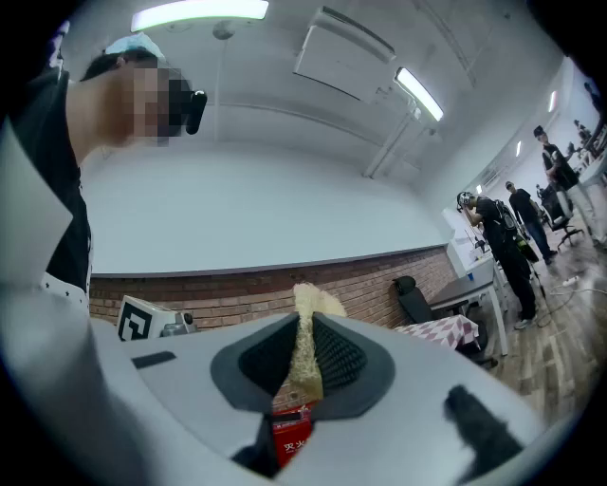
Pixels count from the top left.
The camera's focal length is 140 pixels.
Input: Does the gap between the lens and point (x=366, y=292) exceed 50 cm? (yes/no)
Output: Yes
Input: Does the gap between the lens and point (x=433, y=220) exceed 100 cm? (yes/no)
Output: Yes
Input: Does the gap between the lens and point (x=421, y=196) exceed 100 cm? (yes/no)
Output: Yes
Input: Does the gap between the lens and point (x=177, y=214) exceed 40 cm? (yes/no)
Output: Yes
Input: Does the gap between the lens and point (x=299, y=242) exceed 200 cm? (yes/no)
Output: No
Input: Does the gap between the lens and point (x=380, y=142) exceed 97 cm? (yes/no)
Output: Yes
Input: Could you estimate how far point (x=303, y=278) is from the camera? Answer in cm. Tell me briefly.
Output: Roughly 105.6 cm from the viewpoint.
